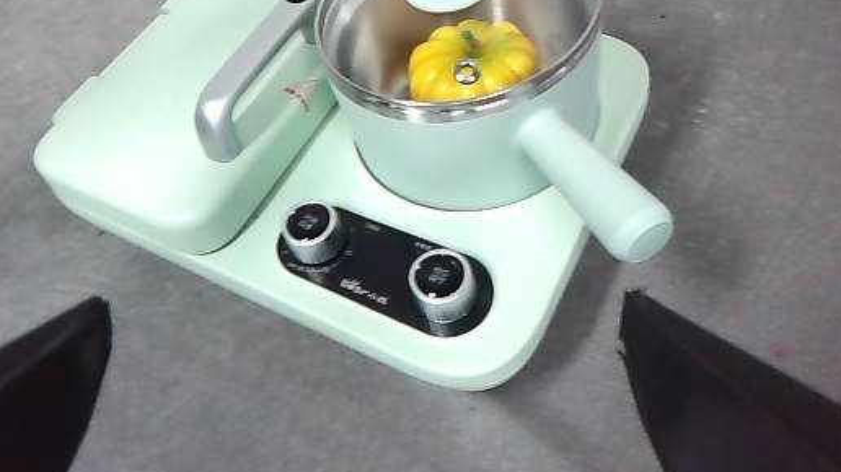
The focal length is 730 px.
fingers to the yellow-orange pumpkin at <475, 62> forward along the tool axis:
9.8 inches.
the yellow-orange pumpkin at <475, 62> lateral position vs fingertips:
2.1 inches right.
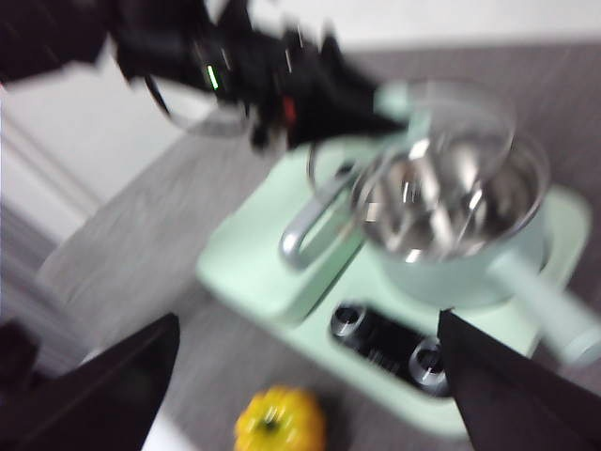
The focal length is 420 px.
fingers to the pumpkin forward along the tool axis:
7.2 inches.
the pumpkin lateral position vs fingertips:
1.0 inches left.
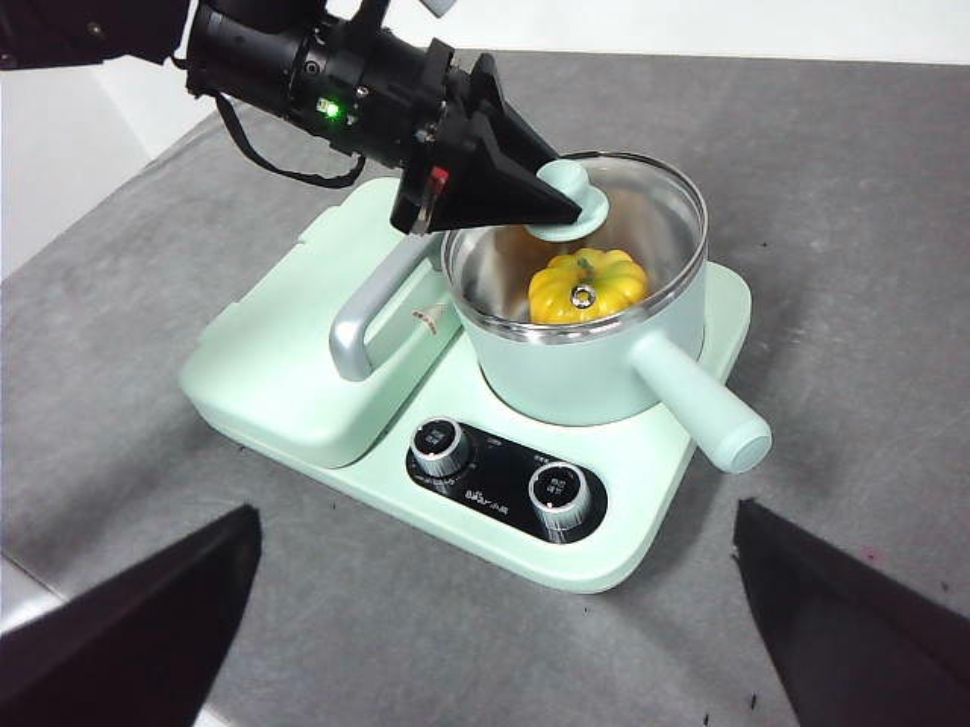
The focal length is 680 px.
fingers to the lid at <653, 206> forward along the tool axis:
12.6 inches.
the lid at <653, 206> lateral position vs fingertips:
3.8 inches right.
